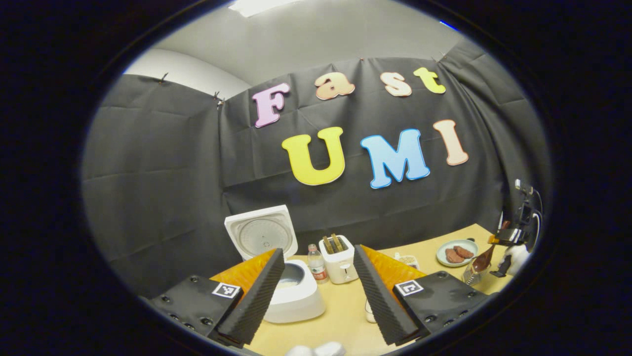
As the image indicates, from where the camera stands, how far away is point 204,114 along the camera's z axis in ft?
2.815

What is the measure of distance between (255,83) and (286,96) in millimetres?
2283

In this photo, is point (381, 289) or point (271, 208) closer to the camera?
point (381, 289)

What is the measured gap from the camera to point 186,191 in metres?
0.675

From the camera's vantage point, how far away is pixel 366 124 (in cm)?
76.6

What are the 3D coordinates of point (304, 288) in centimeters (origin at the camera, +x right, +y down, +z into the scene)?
(-3.4, 34.5, 34.7)

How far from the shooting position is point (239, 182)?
3.072ft

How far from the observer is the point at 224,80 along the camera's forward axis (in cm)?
168.5

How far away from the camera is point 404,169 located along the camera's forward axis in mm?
731

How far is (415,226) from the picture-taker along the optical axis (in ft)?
2.396

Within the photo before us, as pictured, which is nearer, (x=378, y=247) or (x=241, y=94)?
(x=378, y=247)

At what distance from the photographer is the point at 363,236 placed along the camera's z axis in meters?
0.806

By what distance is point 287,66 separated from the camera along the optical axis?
1.977 meters

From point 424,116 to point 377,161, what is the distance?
0.430 m

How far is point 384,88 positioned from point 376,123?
28.1cm

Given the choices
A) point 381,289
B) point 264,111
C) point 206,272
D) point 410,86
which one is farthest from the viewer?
point 264,111

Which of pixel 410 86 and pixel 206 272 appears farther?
pixel 410 86

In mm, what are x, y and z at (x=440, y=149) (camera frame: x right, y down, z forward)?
(688, -193, 663)

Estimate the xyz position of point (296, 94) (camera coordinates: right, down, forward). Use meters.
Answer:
(-0.131, -0.627, 0.870)

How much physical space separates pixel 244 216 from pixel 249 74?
290.1cm

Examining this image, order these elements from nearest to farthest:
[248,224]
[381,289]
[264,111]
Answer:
[381,289], [248,224], [264,111]

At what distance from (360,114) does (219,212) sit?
42.56 inches

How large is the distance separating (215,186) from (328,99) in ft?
3.090
